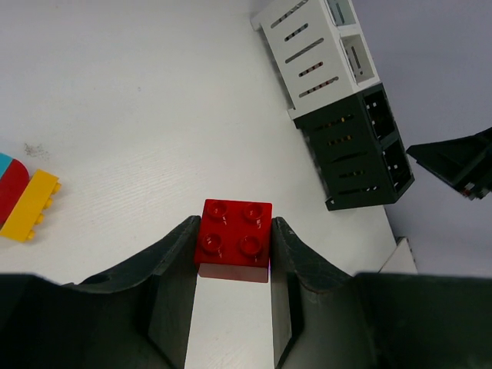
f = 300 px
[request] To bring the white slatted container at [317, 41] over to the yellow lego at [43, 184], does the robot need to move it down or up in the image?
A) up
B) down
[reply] B
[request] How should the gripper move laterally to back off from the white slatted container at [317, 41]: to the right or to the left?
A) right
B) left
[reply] B
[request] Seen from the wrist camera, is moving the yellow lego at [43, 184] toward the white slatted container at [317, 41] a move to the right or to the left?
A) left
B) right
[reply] B
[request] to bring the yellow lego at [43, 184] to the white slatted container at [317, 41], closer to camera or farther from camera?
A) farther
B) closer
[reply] A
